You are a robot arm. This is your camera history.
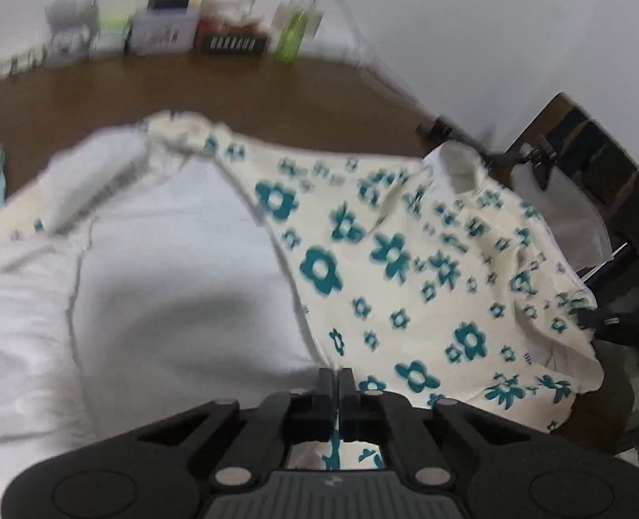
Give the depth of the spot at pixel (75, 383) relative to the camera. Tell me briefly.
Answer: Estimated at 119 mm.
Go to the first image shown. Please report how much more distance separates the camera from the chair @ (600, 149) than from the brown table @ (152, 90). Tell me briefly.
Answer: By about 274 mm.
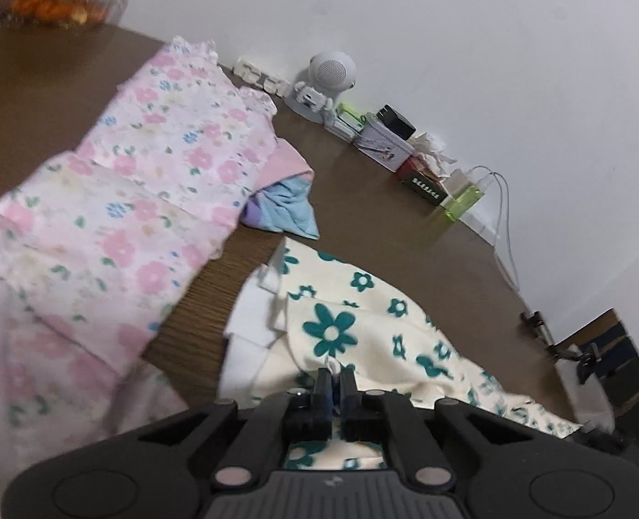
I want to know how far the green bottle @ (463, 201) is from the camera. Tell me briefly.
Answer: Roughly 662 mm from the viewpoint.
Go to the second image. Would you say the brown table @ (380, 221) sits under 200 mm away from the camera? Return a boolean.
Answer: False
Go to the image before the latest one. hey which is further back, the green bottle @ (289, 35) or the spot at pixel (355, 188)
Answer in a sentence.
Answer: The green bottle @ (289, 35) is the more distant one.
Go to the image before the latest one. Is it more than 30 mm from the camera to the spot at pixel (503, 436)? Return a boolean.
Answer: True
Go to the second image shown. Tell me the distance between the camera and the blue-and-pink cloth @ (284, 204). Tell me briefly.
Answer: 273 mm, roughly.
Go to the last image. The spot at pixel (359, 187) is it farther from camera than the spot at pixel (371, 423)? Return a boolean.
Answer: True
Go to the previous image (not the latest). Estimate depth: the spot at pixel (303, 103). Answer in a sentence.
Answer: Its depth is about 390 mm.
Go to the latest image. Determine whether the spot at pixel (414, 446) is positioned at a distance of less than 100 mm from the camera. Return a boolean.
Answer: True
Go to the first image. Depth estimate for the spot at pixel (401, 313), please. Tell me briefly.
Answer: About 203 mm from the camera.
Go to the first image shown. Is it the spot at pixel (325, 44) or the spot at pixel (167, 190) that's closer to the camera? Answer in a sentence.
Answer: The spot at pixel (167, 190) is closest.
